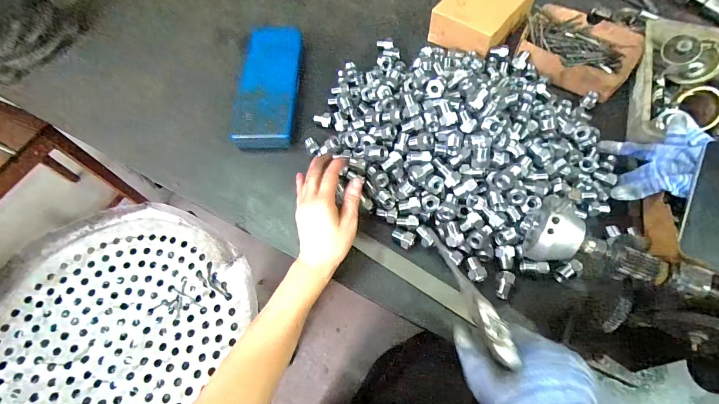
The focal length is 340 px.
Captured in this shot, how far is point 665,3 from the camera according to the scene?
67.1cm

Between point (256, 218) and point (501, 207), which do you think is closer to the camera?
point (501, 207)

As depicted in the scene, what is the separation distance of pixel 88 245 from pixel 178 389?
263 millimetres

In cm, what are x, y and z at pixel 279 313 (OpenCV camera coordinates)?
(-8.6, 12.1, 36.5)

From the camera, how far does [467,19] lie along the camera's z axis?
58.9 cm

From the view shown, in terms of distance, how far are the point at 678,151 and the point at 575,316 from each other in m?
0.25

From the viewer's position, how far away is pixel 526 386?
252 mm

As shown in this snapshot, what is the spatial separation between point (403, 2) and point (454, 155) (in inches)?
17.05

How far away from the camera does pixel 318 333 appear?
958 mm

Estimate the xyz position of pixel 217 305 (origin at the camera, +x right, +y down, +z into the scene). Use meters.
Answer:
(-0.195, 0.142, 0.462)

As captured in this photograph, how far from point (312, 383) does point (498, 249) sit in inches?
27.76

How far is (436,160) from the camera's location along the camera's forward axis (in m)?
0.46

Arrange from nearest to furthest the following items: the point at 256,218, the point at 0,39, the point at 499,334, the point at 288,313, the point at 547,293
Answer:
the point at 499,334 → the point at 288,313 → the point at 547,293 → the point at 256,218 → the point at 0,39

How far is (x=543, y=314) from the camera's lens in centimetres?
40.5

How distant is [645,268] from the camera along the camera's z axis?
26.3 centimetres

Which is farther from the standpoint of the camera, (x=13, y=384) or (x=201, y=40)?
(x=201, y=40)

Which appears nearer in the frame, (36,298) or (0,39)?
(36,298)

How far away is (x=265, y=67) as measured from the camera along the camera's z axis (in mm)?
568

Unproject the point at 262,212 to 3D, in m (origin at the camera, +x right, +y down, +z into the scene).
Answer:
(-0.137, 0.015, 0.481)

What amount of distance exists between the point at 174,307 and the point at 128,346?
2.82 inches

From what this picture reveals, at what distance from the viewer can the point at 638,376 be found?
373 millimetres

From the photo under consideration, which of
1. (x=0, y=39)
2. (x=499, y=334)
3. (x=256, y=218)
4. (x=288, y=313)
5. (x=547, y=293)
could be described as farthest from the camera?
(x=0, y=39)

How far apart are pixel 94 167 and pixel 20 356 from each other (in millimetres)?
599
